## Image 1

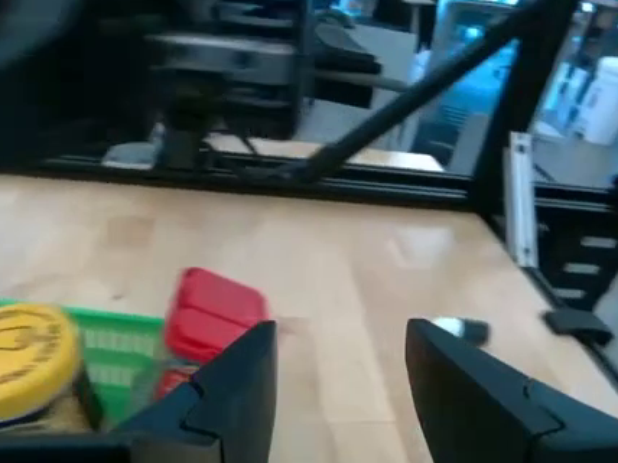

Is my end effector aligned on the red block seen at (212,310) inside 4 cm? No
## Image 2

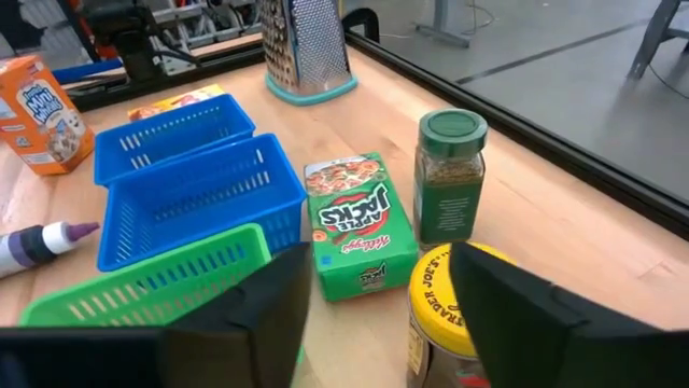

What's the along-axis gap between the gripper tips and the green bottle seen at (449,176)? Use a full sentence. The axial distance from the jaws to the green bottle seen at (449,176) is 13.1 cm.
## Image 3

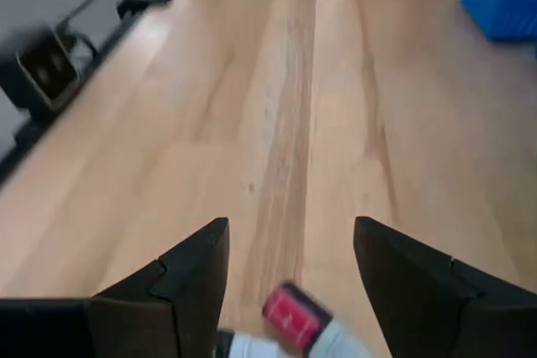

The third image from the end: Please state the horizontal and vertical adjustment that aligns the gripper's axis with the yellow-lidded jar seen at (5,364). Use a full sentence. In the wrist camera view, aligning the jaws with the yellow-lidded jar seen at (5,364) takes a move of 11.4 cm to the left and 3.8 cm down.
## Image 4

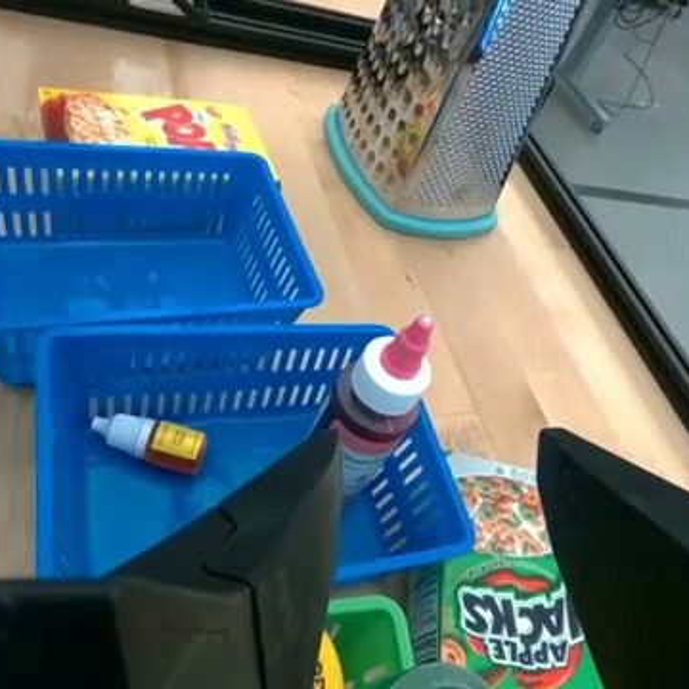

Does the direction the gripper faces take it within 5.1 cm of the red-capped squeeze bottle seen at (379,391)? Yes
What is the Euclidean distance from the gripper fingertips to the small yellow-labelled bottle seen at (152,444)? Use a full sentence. Right now, the small yellow-labelled bottle seen at (152,444) is 18.2 cm from the gripper tips.
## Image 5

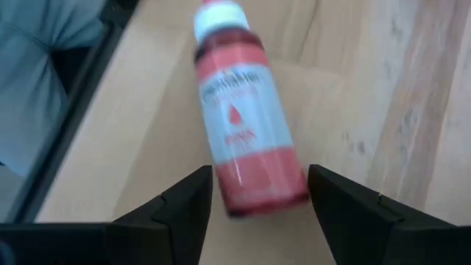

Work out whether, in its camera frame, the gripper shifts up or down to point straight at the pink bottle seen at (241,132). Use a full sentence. From the wrist cam's viewpoint, getting the tool on the pink bottle seen at (241,132) means going up.
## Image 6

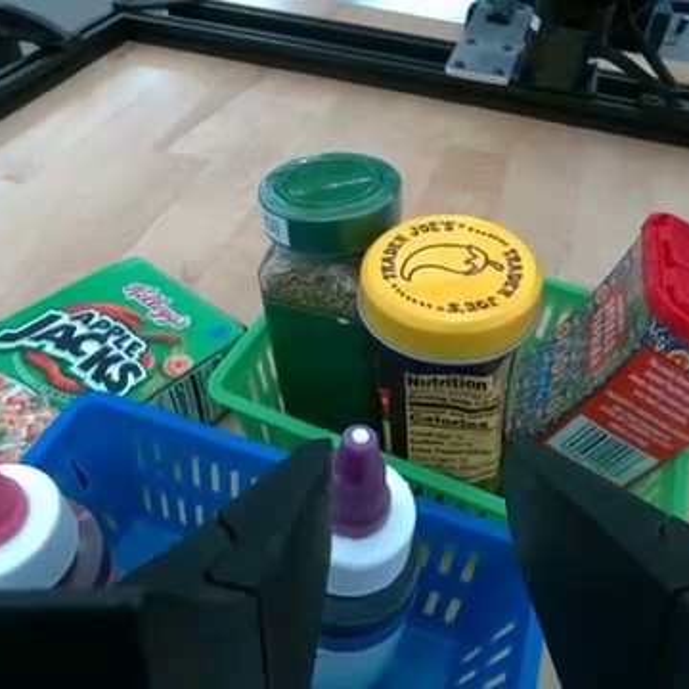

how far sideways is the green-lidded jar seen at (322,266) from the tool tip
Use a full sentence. Laterally, the green-lidded jar seen at (322,266) lies away from the gripper tips by 2.1 cm to the left.
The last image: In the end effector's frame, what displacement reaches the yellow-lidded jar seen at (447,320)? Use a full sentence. The gripper-frame move from the fingertips to the yellow-lidded jar seen at (447,320) is 1.2 cm to the right, 1.1 cm up and 4.8 cm forward.
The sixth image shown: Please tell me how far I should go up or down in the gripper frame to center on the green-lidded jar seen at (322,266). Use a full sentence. Measured in the wrist cam image, the green-lidded jar seen at (322,266)'s vertical distance from the end effector's aim line is 1.5 cm up.
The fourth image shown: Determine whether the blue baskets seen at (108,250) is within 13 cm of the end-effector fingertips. No
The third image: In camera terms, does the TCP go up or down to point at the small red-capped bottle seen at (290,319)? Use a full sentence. In the wrist camera frame, the gripper points at the small red-capped bottle seen at (290,319) by going down.
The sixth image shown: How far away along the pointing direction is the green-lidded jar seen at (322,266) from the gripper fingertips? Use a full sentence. Moving straight along its axis, the tool tip reaches the level of the green-lidded jar seen at (322,266) after 9.0 cm.
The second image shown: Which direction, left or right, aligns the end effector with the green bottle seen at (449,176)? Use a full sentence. The side of the gripper that the green bottle seen at (449,176) is on is the right.
